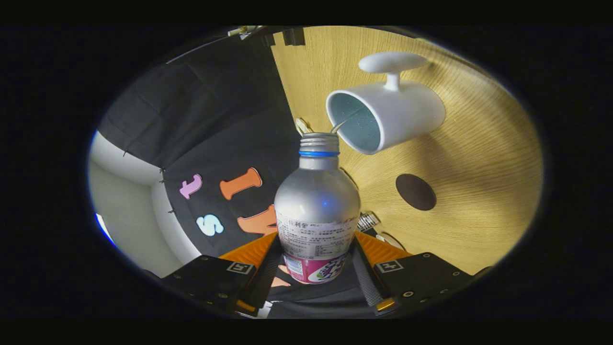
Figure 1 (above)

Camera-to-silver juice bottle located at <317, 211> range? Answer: 89 mm
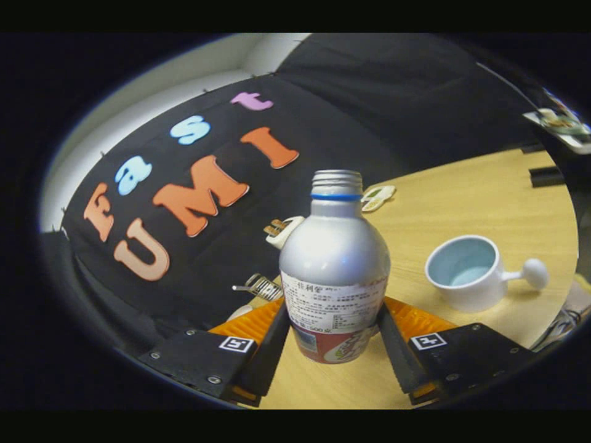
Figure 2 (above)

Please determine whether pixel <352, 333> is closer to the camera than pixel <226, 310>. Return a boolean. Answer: True
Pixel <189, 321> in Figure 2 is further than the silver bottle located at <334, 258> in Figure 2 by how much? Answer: 551 mm
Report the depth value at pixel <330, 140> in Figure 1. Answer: 95 mm
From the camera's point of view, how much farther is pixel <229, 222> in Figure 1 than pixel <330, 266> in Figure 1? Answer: 559 mm
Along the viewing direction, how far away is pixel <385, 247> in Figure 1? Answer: 94 mm
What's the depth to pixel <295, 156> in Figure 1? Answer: 729 mm
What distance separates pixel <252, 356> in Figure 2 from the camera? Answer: 67 mm
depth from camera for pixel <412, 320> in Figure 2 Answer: 84 mm
